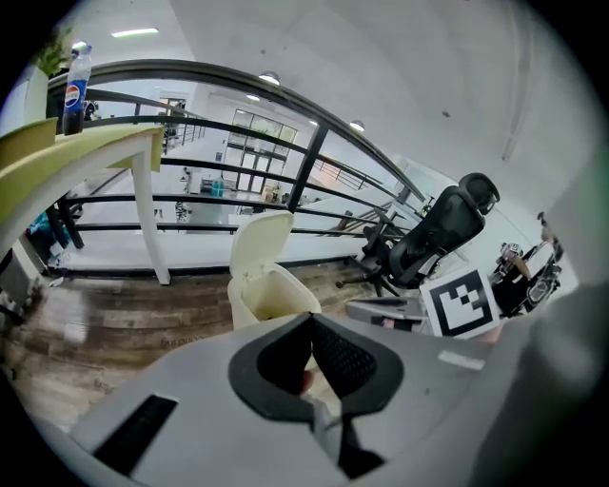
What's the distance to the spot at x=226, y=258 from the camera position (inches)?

31.7

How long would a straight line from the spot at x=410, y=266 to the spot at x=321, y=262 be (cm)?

68.9

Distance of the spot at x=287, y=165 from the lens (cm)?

669.6

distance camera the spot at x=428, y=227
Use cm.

66.4

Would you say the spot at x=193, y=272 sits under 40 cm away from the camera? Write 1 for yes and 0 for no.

0

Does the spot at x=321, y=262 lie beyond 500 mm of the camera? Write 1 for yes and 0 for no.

1

